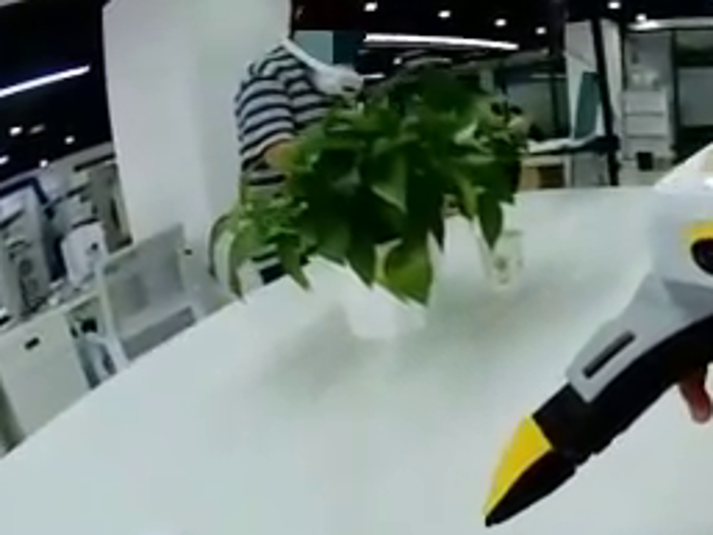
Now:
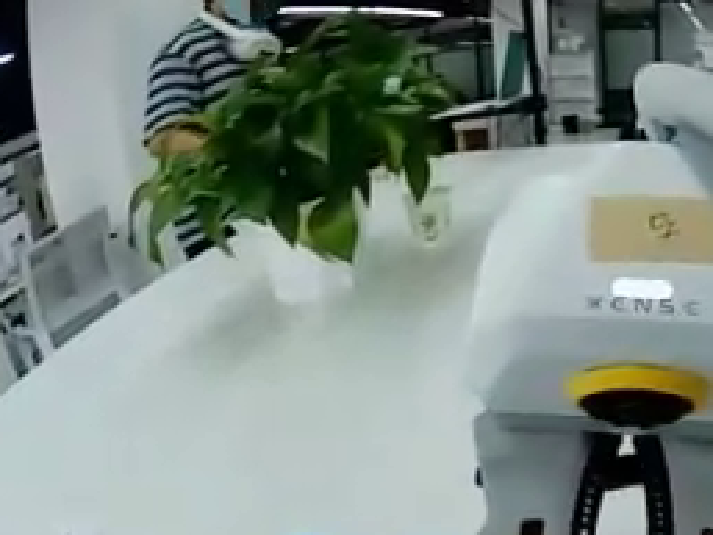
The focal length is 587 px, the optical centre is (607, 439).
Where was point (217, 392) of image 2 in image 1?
[292, 421]
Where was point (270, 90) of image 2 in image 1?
[348, 135]
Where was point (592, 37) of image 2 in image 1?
[665, 73]
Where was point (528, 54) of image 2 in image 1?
[601, 94]
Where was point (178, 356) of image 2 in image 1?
[254, 382]
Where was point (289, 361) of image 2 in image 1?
[363, 396]
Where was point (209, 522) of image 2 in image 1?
out of view
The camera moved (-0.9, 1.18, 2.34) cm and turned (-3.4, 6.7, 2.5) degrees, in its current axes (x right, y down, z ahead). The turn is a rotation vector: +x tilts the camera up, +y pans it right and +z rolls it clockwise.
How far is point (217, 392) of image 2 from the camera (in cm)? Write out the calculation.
Match in image 1: (292, 421)
Lens distortion: too large to triangulate
Depth by eye ≈ 47.4 cm
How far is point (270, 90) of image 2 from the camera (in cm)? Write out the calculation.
Match in image 1: (348, 135)
Lens distortion: too large to triangulate
Depth by eye ≈ 48.3 cm
